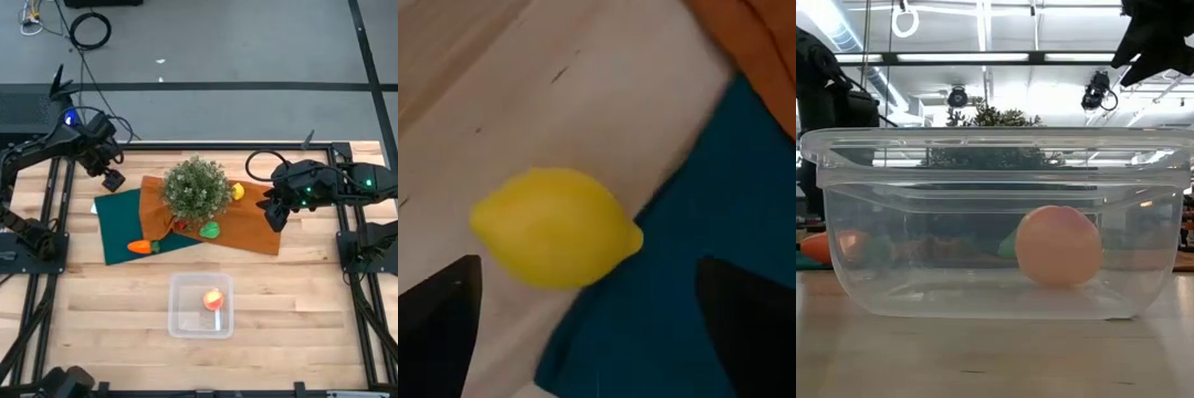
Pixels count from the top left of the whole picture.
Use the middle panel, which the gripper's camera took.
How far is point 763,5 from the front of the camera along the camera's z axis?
0.162 m

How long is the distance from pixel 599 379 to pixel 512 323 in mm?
45

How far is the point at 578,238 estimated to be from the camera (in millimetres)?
145

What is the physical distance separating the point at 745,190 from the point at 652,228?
0.135 feet

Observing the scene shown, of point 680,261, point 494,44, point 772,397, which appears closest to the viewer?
point 772,397

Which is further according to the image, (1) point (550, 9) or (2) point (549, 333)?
(2) point (549, 333)

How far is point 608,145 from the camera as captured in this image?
0.167 metres

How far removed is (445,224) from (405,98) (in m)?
0.052

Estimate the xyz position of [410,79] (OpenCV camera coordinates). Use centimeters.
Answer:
(-7.1, -4.5, 15.1)

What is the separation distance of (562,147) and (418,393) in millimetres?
113

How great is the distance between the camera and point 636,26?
161mm

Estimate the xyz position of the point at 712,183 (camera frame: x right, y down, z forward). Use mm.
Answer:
(46, -6, 172)

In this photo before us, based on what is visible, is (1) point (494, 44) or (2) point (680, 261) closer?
(1) point (494, 44)

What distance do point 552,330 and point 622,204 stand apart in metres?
0.062

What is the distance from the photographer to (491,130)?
15.9 centimetres

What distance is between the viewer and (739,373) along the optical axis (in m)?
0.090

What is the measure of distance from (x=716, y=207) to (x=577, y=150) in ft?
0.200

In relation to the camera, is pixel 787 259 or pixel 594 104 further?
pixel 787 259

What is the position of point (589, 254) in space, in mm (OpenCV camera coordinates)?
(-3, 20, 148)

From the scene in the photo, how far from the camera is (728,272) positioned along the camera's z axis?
0.095 metres

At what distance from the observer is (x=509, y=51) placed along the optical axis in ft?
0.510

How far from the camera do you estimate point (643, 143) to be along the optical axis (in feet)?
0.553

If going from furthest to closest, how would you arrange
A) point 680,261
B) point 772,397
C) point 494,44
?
point 680,261
point 494,44
point 772,397
